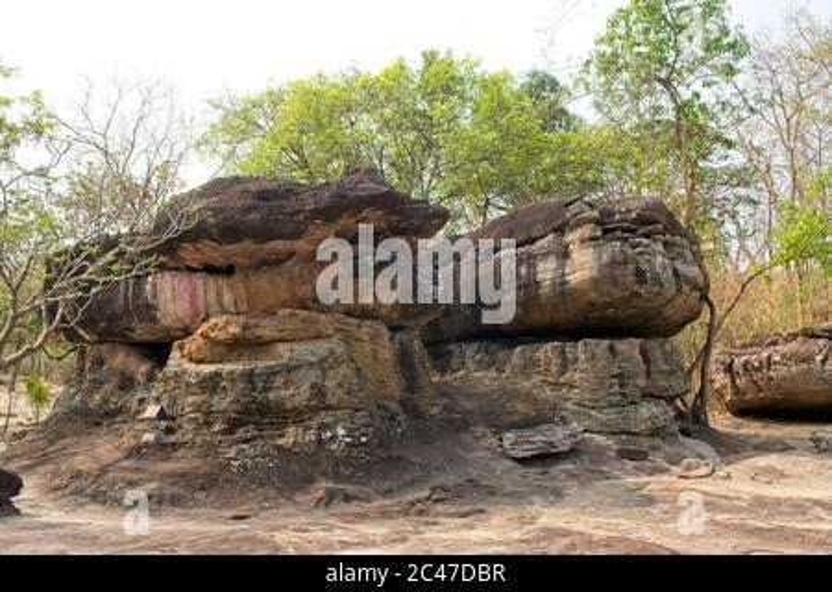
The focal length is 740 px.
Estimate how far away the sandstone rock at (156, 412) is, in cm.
882.0
